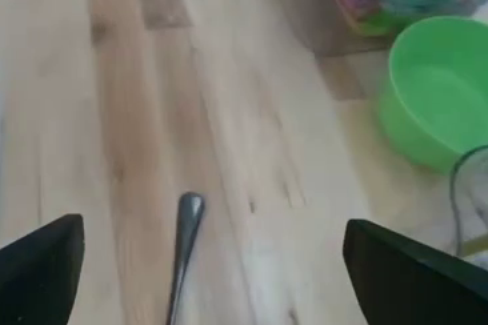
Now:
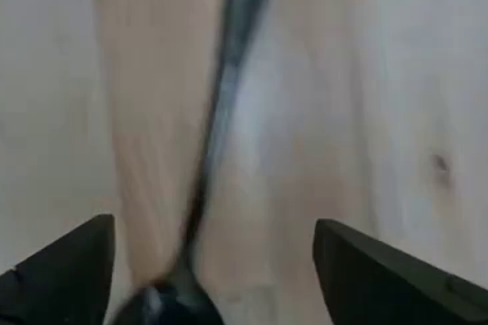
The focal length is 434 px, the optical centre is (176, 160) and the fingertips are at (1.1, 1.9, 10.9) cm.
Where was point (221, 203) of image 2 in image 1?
out of view
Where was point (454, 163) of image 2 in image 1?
[299, 318]
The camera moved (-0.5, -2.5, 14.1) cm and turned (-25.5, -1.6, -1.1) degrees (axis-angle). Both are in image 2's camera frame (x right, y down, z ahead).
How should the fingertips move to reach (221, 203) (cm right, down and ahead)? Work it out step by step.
Same point in image 1: out of view, so can't triangulate
Depth ≈ 13.6 cm
Right of the camera = (x - centre x) · depth / focal length = (221 - 176) · 13.6 / 434 = 1.4 cm
Down from the camera = (y - centre y) · depth / focal length = (203 - 160) · 13.6 / 434 = 1.3 cm
Offset = (right, down, depth) - fingertips = (1.4, 1.3, 13.6) - (1.1, 1.9, 10.9) = (0.3, -0.6, 2.7) cm
Would the fingertips close on that exact spot? no
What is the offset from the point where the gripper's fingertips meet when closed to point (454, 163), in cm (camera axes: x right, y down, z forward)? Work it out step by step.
Same point in image 1: (299, 318)
Lens distortion: small
Without the rotation = (299, 318) rotated by (25.5, 1.6, 1.1) degrees = (304, 121)
Disparity in x = 304 - 454 = -150 px
Pixels from centre = 304 - 176 = 128 px
Depth = (focal length · move right - pixels from centre · move ahead) / disparity = (434 · (-0.5) - 128 · 14.1) / (-150) = (-217 - 1804.8) / (-150) = -2021.8 / (-150) = 13.5 cm
Right of the camera = (x - centre x) · depth / focal length = (454 - 176) · 13.5 / 434 = 8.6 cm
Down from the camera = (y - centre y) · depth / focal length = (163 - 160) · 13.5 / 434 = 0.1 cm
Offset = (right, down, depth) - fingertips = (8.6, 0.1, 13.5) - (1.1, 1.9, 10.9) = (7.5, -1.8, 2.6) cm
Would the fingertips close on that exact spot? no
